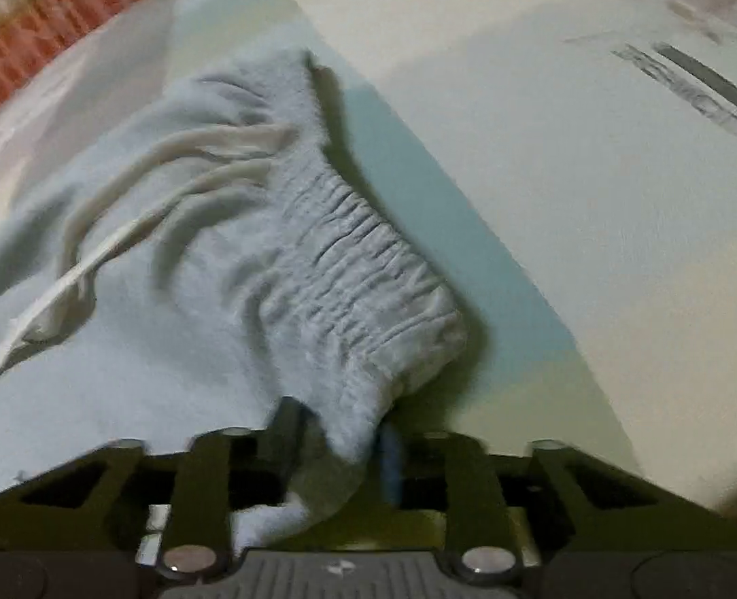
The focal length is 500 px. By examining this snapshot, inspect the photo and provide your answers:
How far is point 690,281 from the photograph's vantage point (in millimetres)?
160

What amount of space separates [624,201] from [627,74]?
0.352 feet

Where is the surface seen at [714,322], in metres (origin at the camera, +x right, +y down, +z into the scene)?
(0.120, 0.008, 0.147)

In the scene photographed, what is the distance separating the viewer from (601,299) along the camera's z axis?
0.567ft

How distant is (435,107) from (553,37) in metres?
0.10

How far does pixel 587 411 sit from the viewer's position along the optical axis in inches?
5.96

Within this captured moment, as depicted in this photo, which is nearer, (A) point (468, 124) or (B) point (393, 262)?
(B) point (393, 262)

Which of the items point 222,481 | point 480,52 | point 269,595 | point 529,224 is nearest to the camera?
point 269,595

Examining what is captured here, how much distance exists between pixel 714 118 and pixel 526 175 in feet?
0.35

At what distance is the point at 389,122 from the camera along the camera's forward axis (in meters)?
0.30

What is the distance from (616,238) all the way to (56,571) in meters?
0.20

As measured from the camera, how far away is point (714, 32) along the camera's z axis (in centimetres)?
23.6

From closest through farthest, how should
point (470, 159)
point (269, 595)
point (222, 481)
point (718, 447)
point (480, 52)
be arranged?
1. point (269, 595)
2. point (222, 481)
3. point (718, 447)
4. point (470, 159)
5. point (480, 52)

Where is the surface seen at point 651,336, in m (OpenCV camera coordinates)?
(0.098, 0.013, 0.156)

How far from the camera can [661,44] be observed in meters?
0.25

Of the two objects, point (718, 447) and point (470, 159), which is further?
point (470, 159)

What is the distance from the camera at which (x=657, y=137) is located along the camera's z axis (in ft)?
0.68

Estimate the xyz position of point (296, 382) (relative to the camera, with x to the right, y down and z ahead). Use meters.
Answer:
(-0.022, 0.026, 0.156)

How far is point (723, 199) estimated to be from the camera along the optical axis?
0.17 meters

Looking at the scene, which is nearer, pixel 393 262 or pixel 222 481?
pixel 222 481

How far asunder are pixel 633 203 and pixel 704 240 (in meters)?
0.04

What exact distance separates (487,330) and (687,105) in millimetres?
165

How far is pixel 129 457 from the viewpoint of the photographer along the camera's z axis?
0.260 ft
